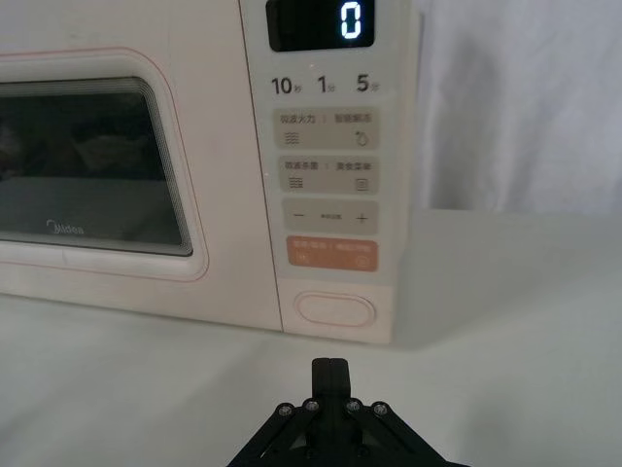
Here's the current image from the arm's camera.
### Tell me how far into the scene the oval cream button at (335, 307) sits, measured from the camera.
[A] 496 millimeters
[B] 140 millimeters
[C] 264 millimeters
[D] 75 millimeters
C

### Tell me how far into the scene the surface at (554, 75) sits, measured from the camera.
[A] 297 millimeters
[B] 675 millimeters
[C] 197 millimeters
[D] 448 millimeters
D

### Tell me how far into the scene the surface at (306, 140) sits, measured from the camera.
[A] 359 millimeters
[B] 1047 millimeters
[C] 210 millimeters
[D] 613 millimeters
C

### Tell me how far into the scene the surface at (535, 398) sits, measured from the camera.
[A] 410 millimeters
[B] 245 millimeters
B

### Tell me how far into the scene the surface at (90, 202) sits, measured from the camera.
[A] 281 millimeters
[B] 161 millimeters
A

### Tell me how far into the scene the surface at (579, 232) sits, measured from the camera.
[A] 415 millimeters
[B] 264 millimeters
A

